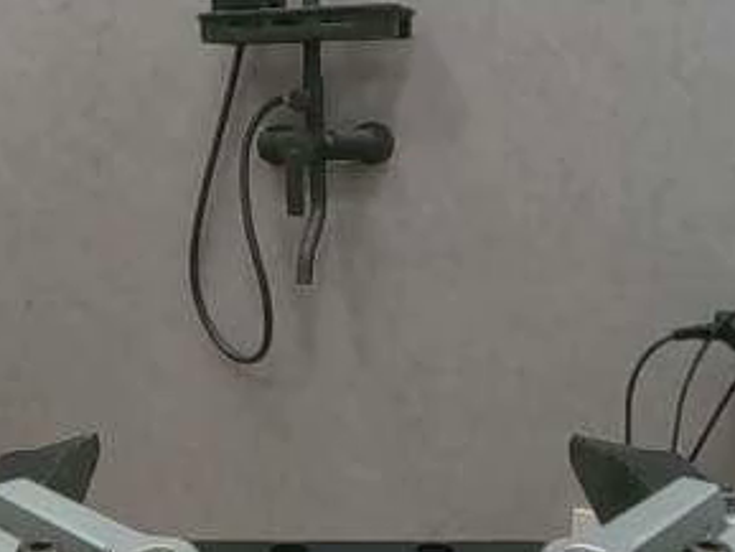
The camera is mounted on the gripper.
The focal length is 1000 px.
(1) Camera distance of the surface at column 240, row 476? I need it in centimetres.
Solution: 158
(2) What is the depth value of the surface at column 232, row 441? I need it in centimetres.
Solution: 157
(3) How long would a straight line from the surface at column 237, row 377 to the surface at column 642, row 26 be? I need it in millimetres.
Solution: 773
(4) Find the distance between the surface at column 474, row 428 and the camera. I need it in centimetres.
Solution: 146
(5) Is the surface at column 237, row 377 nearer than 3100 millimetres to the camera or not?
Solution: Yes
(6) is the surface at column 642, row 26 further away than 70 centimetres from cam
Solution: Yes
